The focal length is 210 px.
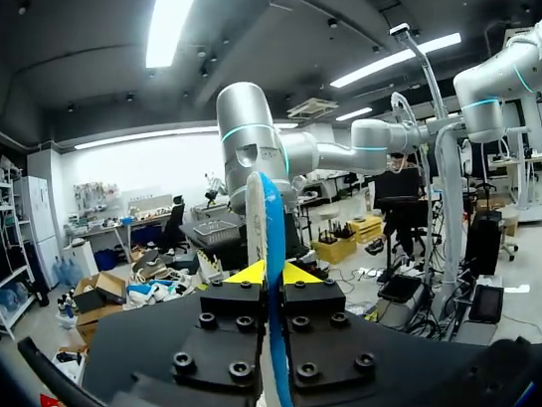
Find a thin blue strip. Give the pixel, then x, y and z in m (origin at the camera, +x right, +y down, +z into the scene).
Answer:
[269, 221], at (-0.001, 0.009, 0.105)

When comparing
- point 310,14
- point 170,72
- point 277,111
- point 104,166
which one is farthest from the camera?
point 277,111

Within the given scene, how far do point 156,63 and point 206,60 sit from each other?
173.7cm

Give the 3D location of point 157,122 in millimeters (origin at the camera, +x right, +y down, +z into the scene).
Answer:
(-2487, -1701, 3857)

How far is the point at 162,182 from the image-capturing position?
13.897ft

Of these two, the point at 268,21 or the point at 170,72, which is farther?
the point at 170,72

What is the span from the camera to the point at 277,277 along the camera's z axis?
10.5cm

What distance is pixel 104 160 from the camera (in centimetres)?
355.0

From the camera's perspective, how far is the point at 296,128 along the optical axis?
5978 mm

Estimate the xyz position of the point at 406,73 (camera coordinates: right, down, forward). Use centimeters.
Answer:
(321.6, -300.3, 348.2)

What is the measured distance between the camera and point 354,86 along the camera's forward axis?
14.254 ft

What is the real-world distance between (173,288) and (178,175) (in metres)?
3.82

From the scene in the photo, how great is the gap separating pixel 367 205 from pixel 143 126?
525.0cm

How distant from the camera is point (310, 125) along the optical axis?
612.3 centimetres

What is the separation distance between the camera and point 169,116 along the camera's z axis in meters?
3.98

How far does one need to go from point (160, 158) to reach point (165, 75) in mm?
1877

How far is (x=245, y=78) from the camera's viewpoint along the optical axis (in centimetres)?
399.0

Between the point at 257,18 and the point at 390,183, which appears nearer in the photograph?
the point at 390,183
